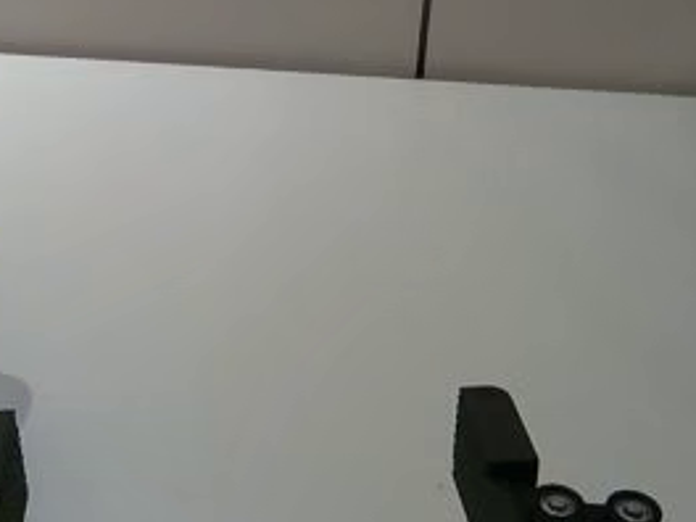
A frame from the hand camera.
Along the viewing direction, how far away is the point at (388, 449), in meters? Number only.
0.36
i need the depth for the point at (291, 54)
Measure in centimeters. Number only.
57
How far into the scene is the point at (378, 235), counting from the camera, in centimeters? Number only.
45
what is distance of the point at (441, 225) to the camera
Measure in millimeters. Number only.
460
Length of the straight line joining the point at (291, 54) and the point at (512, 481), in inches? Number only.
17
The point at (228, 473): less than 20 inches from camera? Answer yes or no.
yes
